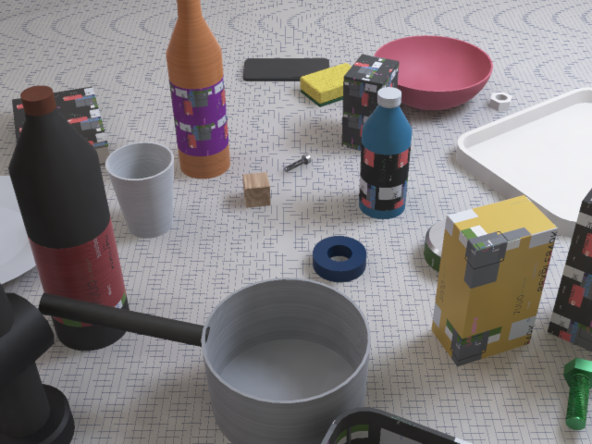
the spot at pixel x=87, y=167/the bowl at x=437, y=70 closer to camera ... spot at pixel x=87, y=167
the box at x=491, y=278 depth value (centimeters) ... 82
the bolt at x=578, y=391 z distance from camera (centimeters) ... 83
